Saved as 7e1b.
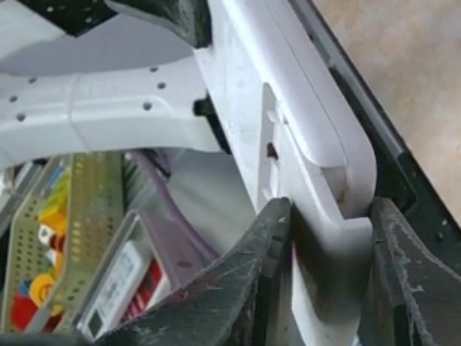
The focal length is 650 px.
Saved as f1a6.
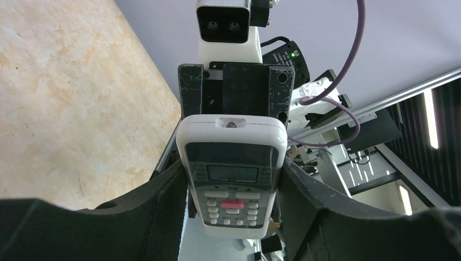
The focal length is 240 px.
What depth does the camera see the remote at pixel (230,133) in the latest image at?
4.3 inches

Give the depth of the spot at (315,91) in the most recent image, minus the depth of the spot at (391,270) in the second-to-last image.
13.3 inches

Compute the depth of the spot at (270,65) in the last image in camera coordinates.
8.0 inches

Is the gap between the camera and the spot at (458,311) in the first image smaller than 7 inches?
Yes

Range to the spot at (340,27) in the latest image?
27.1 inches

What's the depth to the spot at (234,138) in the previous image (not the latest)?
7.5 inches

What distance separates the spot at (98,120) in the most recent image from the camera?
15.9 inches

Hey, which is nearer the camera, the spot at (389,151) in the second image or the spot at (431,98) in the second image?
The spot at (431,98) in the second image

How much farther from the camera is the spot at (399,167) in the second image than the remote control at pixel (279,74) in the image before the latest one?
161.7 inches

